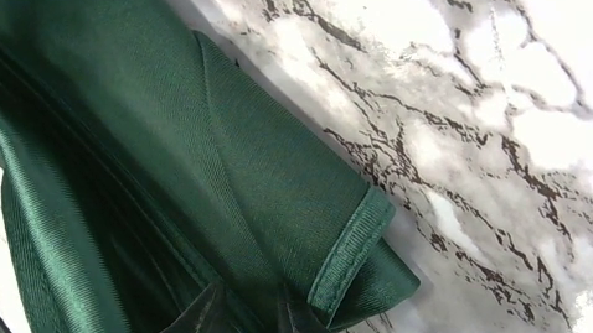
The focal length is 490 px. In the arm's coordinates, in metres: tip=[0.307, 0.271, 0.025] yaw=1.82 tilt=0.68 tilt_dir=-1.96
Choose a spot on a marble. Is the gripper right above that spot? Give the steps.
Marble: at (481, 68)
Going straight down, the gripper lands at: (251, 295)
Error right in the image ≈ 0.054 m
Error up in the image ≈ 0.070 m
Image right, in the arm's axes = (cos(yaw), sin(yaw)) = (cos(1.82), sin(1.82)) = (-0.247, 0.969)
Image up, in the arm's axes = (-sin(yaw), cos(yaw)) = (-0.969, -0.247)
Move = error right × image right + error up × image up = 0.054 × (-0.247, 0.969) + 0.070 × (-0.969, -0.247) = (-0.081, 0.035) m
Target = tip + move = (0.307, 0.271) + (-0.081, 0.035) = (0.226, 0.306) m
Distance to move = √((-0.081)² + 0.035²) = 0.088 m
Lined up (within 0.02 m)? 0.088 ≥ 0.02, so no
